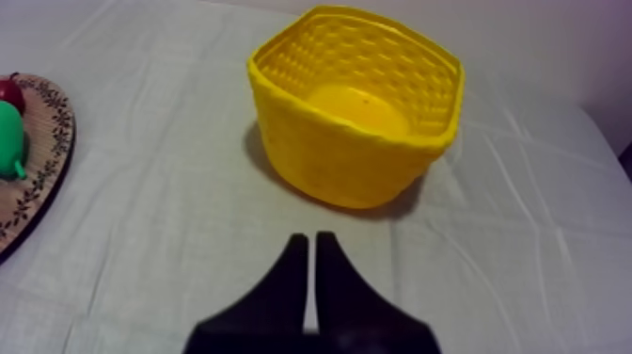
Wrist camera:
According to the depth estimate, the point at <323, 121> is 0.252 metres from the camera.
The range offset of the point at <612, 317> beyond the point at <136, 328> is 0.097 metres.
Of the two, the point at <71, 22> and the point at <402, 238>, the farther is the point at <71, 22>.
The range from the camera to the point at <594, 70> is 0.631 metres.
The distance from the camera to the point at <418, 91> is 0.423 metres.
